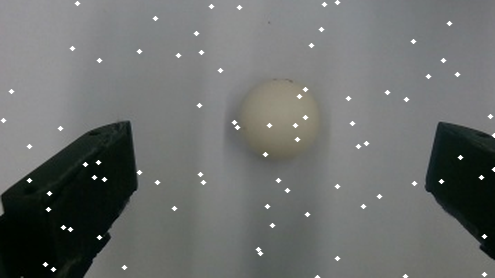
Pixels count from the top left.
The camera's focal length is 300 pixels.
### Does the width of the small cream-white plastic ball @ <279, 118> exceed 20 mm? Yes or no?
yes

